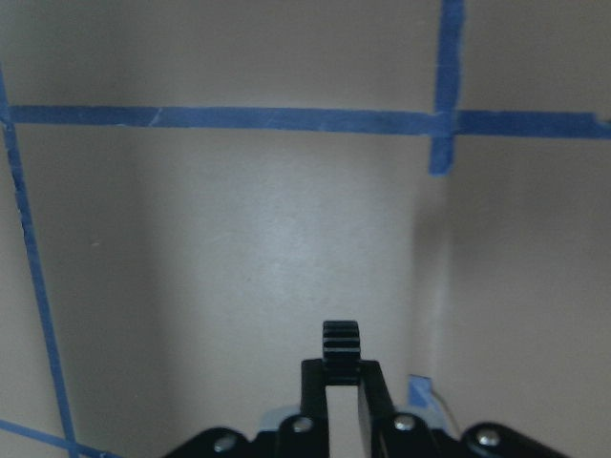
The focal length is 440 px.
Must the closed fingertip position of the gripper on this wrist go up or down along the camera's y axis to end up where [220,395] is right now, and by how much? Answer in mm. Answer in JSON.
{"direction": "down", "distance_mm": 41}

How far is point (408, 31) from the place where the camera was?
17.6cm

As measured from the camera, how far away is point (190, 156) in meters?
0.222

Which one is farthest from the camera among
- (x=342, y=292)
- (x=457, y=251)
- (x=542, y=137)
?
(x=342, y=292)

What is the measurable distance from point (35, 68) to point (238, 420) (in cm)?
22.8

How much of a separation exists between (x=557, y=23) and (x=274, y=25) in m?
0.111

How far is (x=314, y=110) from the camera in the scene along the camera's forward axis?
0.197m

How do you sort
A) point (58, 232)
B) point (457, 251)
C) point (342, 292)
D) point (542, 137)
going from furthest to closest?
point (58, 232) > point (342, 292) > point (457, 251) > point (542, 137)

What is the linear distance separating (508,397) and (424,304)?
0.060m

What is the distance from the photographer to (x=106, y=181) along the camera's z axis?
242mm

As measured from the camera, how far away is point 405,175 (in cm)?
19.3

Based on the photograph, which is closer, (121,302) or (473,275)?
(473,275)

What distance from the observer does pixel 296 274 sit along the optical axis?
0.223 metres

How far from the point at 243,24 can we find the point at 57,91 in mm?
114

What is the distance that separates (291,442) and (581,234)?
0.473ft

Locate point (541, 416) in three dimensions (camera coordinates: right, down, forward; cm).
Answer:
(10.8, 8.9, 20.6)

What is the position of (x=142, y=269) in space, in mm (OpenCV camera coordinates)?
(-96, 25, 252)

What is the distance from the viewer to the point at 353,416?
23.8 centimetres

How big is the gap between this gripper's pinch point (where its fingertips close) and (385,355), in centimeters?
6.7

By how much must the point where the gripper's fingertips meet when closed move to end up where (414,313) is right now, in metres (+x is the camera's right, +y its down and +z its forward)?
(0.039, -0.018, 0.051)

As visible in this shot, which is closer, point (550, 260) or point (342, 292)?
point (550, 260)

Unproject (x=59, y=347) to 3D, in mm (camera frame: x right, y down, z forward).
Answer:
(-168, 81, 293)

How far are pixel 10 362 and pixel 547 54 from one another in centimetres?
37.4

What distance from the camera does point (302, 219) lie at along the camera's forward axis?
0.214m

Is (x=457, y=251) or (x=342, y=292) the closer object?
(x=457, y=251)

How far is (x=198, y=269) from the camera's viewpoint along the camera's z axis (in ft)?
0.789

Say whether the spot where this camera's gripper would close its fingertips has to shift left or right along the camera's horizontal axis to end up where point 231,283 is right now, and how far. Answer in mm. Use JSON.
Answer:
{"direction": "left", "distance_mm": 54}
